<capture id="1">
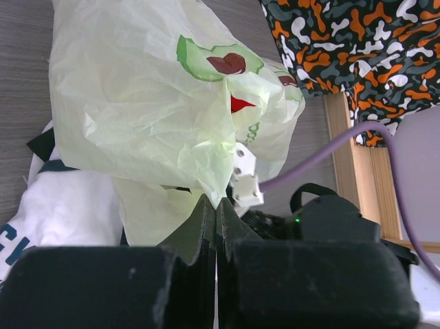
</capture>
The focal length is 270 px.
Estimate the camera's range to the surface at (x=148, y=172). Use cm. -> 14.7
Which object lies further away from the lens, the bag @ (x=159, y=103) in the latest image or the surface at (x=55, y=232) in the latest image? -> surface at (x=55, y=232) in the latest image
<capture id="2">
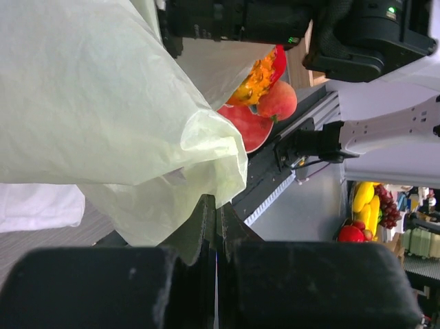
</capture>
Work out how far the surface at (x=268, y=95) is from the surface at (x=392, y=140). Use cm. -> 21.7
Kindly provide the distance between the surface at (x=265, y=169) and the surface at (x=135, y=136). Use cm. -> 47.2
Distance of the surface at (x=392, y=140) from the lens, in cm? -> 43.9
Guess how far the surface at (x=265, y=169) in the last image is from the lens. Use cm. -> 58.6
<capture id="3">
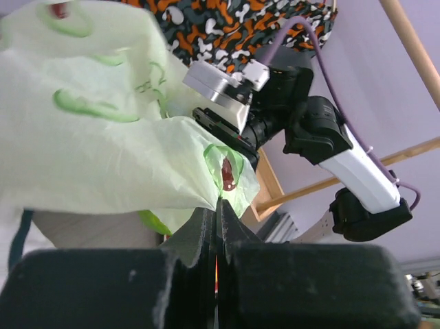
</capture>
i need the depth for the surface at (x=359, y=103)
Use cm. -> 81.6
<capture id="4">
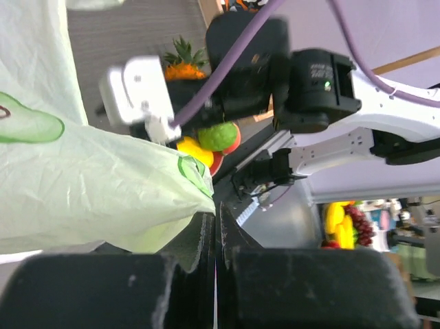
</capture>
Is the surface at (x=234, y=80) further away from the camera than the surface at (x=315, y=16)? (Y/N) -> N
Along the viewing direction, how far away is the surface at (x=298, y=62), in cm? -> 26.4
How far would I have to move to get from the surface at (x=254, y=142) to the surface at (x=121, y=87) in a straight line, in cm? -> 59.5
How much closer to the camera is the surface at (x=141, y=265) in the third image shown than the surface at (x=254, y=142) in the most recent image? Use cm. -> 73.8
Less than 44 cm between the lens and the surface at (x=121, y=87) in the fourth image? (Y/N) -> Y
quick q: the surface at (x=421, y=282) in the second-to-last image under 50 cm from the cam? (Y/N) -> N
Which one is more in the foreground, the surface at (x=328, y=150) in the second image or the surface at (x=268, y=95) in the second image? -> surface at (x=268, y=95) in the second image
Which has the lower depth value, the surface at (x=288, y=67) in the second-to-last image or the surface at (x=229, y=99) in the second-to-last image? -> surface at (x=229, y=99) in the second-to-last image
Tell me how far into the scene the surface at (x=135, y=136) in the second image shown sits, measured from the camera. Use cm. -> 13.6
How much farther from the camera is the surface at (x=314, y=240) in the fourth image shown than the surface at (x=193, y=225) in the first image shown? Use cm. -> 83.8
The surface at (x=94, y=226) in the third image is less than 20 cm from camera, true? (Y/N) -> N
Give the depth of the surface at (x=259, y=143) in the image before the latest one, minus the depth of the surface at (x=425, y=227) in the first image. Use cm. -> -45.1
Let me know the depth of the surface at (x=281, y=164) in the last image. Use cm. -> 65.0
